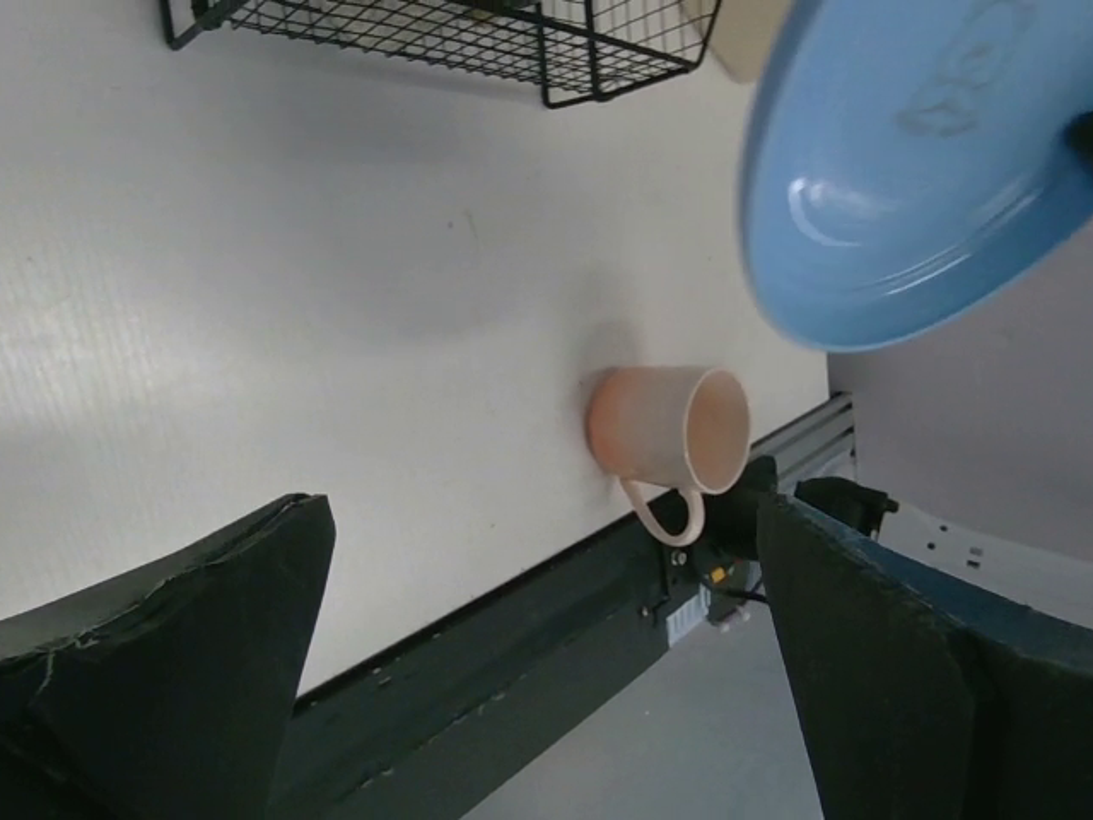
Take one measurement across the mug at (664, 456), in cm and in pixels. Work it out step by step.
Actual span ≈ 11.0 cm
Endpoints: (595, 456), (747, 456)
Apparent span = 747 - 595 = 152 px
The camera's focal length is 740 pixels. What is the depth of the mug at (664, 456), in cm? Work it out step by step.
Distance from the camera = focal length × actual span / apparent span = 740 × 11.0 / 152 = 53.6 cm
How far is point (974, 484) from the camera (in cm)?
85.6
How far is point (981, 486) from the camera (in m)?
0.853
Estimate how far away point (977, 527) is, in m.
0.870
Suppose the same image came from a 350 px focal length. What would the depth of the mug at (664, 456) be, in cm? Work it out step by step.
Distance from the camera = focal length × actual span / apparent span = 350 × 11.0 / 152 = 25.3 cm
